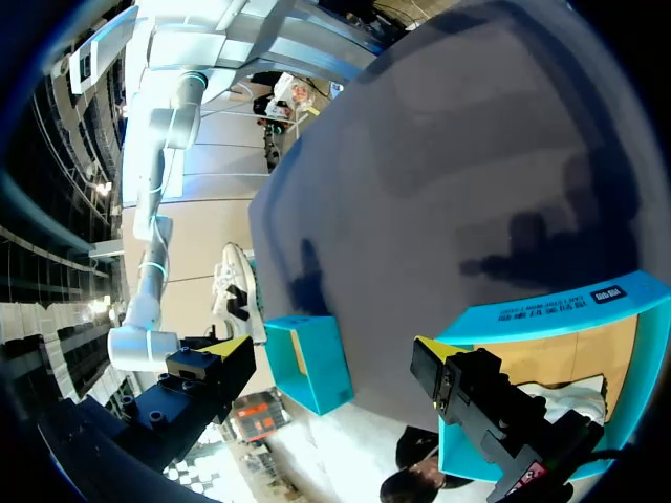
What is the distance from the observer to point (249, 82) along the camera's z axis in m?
2.112

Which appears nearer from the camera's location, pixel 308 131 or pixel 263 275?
pixel 308 131

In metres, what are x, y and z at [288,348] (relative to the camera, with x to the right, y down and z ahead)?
(-0.200, 0.410, 0.916)

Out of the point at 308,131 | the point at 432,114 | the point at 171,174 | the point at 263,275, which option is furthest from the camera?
the point at 171,174

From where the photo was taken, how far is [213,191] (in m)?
2.127

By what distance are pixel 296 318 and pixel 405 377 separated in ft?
1.540

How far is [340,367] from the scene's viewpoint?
0.629 m

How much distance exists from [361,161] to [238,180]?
2279 millimetres

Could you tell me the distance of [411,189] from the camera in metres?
0.417

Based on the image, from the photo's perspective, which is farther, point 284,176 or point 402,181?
point 284,176

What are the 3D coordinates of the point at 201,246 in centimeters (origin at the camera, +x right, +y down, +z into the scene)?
(-140.1, -10.3, 205.9)

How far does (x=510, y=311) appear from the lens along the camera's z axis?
23.8 centimetres

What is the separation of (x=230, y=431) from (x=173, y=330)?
109.33 inches

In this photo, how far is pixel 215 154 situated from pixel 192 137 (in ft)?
7.437

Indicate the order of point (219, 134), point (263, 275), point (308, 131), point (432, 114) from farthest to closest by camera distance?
point (219, 134)
point (263, 275)
point (308, 131)
point (432, 114)

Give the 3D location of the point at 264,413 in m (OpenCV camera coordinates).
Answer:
(-1.384, 3.144, 3.472)

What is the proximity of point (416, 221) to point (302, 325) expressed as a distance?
1.380 feet

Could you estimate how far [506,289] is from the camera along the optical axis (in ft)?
0.928

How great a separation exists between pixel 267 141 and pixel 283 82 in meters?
0.944

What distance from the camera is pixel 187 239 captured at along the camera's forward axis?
1.946 meters

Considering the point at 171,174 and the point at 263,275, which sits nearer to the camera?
the point at 263,275

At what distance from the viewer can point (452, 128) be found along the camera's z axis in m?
0.319

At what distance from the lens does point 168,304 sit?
5.831 feet
